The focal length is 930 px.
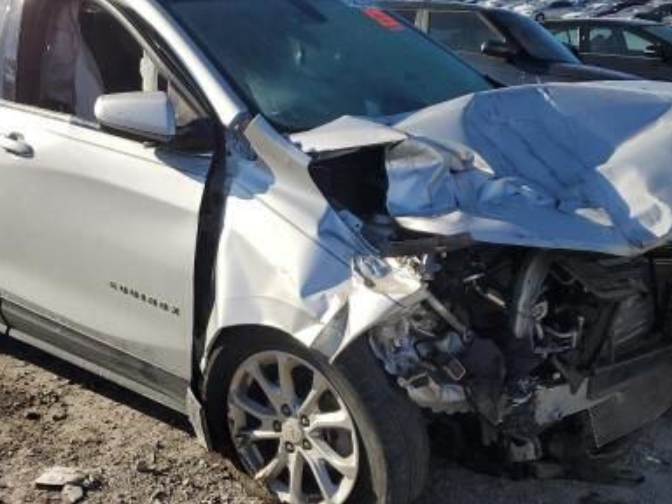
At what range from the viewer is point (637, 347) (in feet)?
10.4

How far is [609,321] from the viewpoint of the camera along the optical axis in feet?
9.71

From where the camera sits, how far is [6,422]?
4.00 meters

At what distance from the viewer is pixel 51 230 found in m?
3.64

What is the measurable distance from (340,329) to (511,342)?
545 millimetres

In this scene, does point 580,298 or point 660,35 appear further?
point 660,35

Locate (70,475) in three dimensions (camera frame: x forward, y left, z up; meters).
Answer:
(3.56, 1.02, -0.86)

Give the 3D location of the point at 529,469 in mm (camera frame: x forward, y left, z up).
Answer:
(3422, -697, -786)

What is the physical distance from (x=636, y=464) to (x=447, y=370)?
124 cm

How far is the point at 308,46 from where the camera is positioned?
12.5 feet

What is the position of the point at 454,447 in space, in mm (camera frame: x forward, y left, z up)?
(3382, -422, -699)

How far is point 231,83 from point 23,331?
156 centimetres

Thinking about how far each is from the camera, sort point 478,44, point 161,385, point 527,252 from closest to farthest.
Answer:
point 527,252
point 161,385
point 478,44

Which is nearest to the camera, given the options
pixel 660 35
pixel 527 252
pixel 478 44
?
pixel 527 252

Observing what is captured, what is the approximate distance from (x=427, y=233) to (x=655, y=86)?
164 centimetres

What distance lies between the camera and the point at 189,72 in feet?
11.0

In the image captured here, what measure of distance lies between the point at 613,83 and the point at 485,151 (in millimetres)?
1151

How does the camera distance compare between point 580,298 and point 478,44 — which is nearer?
point 580,298

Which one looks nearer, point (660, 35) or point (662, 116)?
point (662, 116)

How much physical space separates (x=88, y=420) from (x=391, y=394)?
1700mm

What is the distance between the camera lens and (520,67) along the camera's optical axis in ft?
30.7

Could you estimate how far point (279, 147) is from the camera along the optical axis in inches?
121

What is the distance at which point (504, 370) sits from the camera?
289 centimetres
